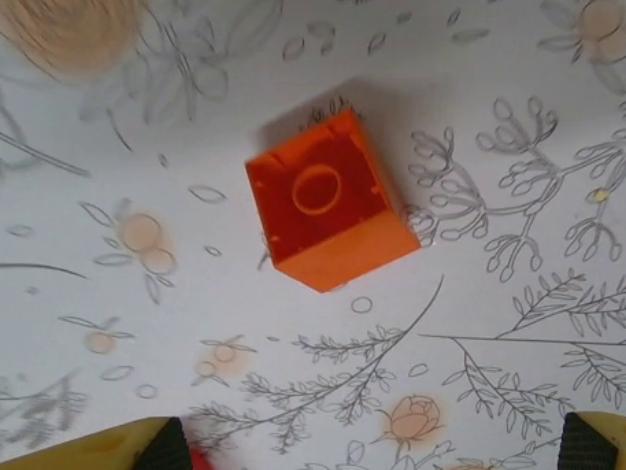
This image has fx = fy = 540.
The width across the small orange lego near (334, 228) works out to 32 mm.
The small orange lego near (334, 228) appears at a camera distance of 125 mm.
